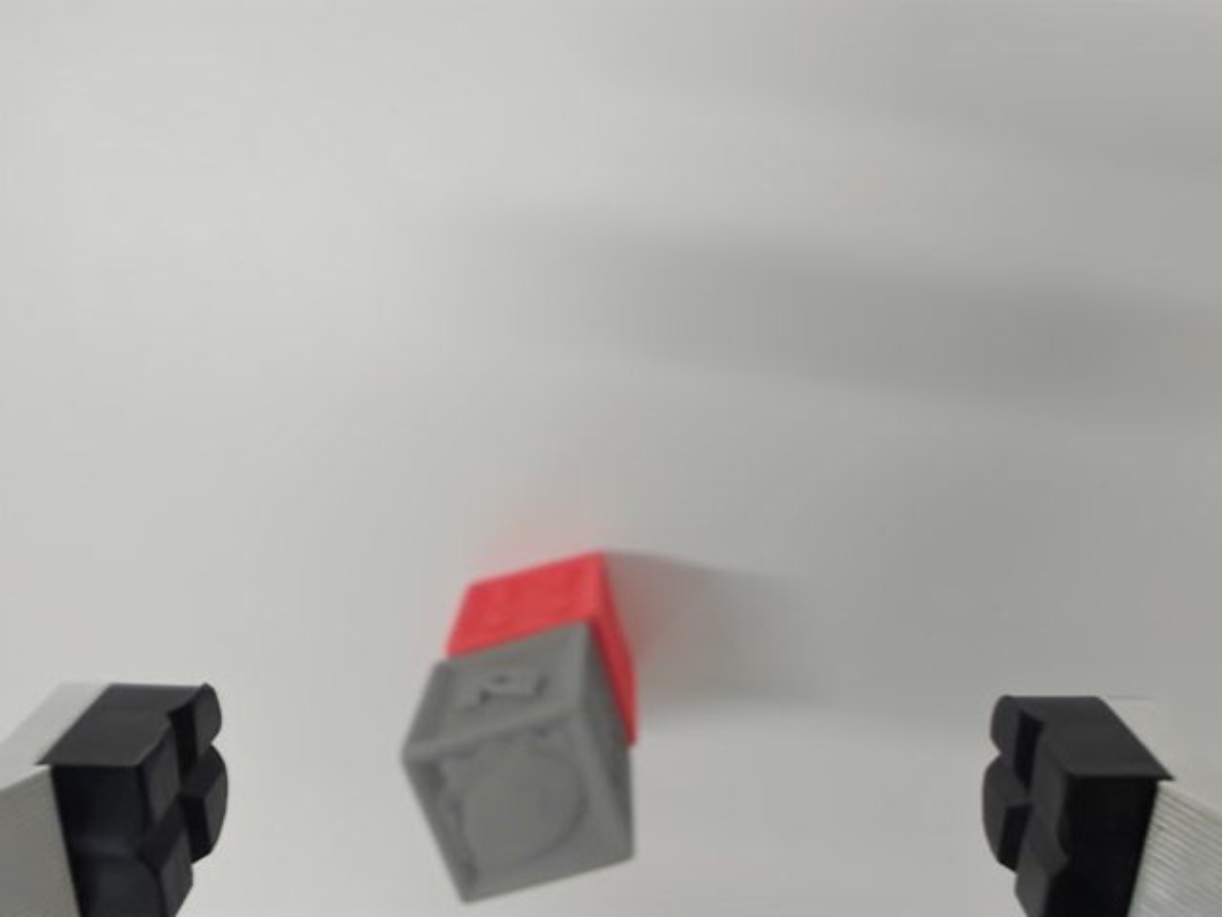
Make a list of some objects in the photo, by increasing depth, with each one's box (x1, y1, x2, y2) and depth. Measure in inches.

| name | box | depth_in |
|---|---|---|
| gray cube | [403, 623, 632, 902] | 10.9 |
| red cube | [447, 554, 636, 743] | 13.6 |

